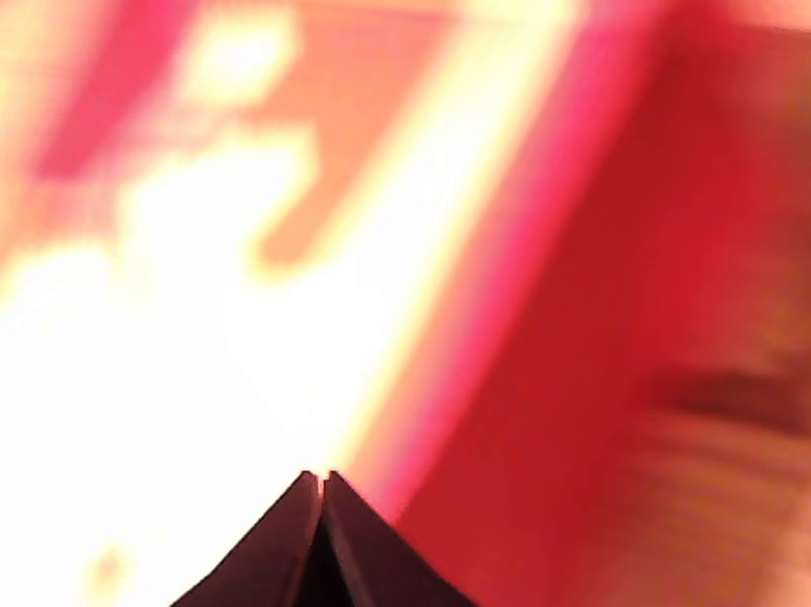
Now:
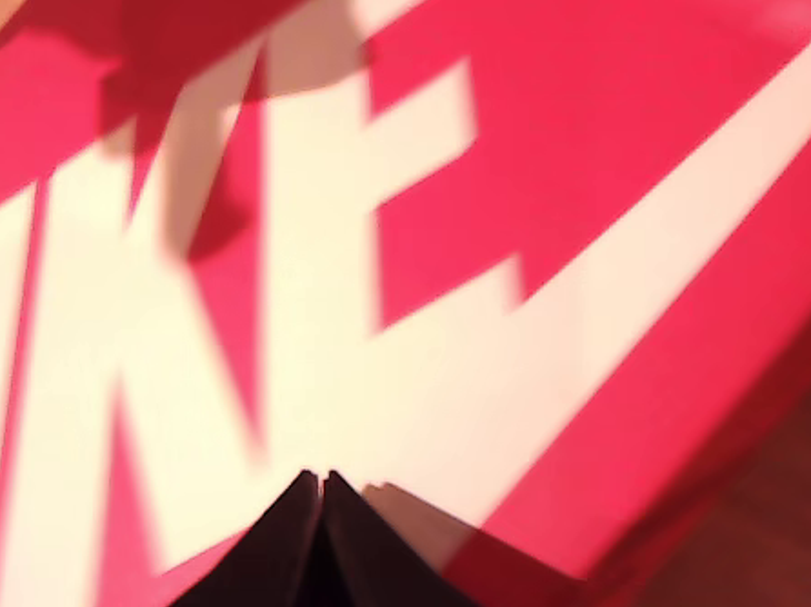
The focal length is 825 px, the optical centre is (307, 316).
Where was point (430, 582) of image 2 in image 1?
on the gripper
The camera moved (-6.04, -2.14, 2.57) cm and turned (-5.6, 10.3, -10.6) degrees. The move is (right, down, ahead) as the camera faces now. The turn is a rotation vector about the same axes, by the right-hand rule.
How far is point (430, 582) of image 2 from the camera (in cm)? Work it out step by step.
Same point in image 1: it moves with the camera, so can't triangulate
Depth ≈ 9.4 cm
